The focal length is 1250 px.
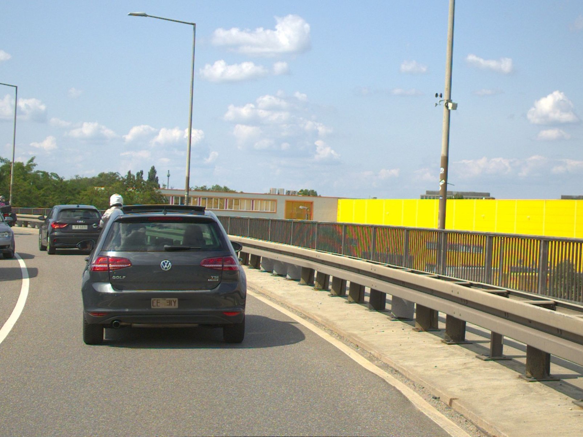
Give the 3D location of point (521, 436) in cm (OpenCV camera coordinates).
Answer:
(143, 134, 776)

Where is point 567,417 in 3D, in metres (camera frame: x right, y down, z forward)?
(1.83, 1.31, 8.32)

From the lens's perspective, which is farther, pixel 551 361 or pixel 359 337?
pixel 359 337

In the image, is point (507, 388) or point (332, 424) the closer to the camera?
point (332, 424)

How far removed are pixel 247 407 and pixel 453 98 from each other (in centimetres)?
1603

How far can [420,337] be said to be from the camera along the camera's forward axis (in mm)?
13227

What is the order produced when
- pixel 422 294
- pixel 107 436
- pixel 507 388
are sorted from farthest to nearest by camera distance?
pixel 422 294 > pixel 507 388 > pixel 107 436

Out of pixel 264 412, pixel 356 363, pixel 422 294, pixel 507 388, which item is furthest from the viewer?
pixel 422 294

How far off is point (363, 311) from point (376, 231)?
40.0ft

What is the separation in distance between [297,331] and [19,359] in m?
3.83

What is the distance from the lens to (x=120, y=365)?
458 inches

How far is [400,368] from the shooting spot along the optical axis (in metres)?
11.3

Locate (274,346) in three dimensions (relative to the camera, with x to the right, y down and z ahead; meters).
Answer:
(-0.17, 1.34, 13.18)

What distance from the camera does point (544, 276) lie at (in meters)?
18.3

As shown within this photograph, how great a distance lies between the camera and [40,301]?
18571 mm

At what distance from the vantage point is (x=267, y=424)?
8.55 m

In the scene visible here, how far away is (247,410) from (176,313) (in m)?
3.34

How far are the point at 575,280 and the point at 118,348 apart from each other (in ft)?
23.3

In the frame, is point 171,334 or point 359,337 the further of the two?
point 359,337

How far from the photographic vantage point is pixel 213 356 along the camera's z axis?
12.3 meters

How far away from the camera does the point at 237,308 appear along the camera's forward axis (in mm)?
12206

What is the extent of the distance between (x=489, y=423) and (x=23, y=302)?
449 inches

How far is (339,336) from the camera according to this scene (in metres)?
14.2
